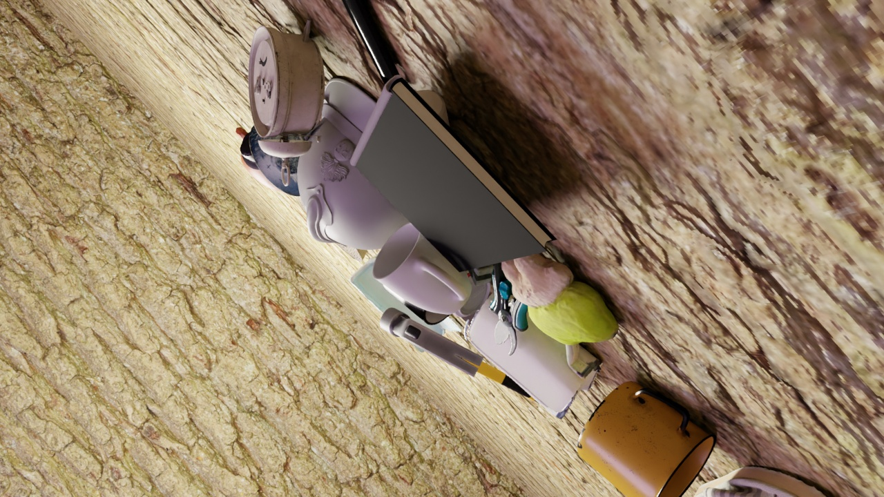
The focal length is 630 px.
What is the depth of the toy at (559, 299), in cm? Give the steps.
Opposite edges: (507, 260), (605, 341)
Actual span ≈ 11.5 cm
Span in the image = √((605 − 507)² + (341 − 260)²) = 127 px
Distance = focal length × actual span ÷ span in the image = 630 × 11.5 ÷ 127 = 57.0 cm
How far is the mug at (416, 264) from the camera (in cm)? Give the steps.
Opposite edges: (385, 243), (458, 312)
Actual span ≈ 10.1 cm
Span in the image = √((458 − 385)² + (312 − 243)²) = 100 px
Distance = focal length × actual span ÷ span in the image = 630 × 10.1 ÷ 100 = 63.6 cm
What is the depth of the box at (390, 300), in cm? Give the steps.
Opposite edges: (358, 269), (444, 334)
Actual span ≈ 19.3 cm
Span in the image = √((444 − 358)² + (334 − 269)²) = 108 px
Distance = focal length × actual span ÷ span in the image = 630 × 19.3 ÷ 108 = 112.6 cm
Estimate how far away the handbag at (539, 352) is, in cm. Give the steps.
Opposite edges: (485, 302), (586, 390)
Actual span ≈ 14.9 cm
Span in the image = √((586 − 485)² + (390 − 302)²) = 134 px
Distance = focal length × actual span ÷ span in the image = 630 × 14.9 ÷ 134 = 70.1 cm
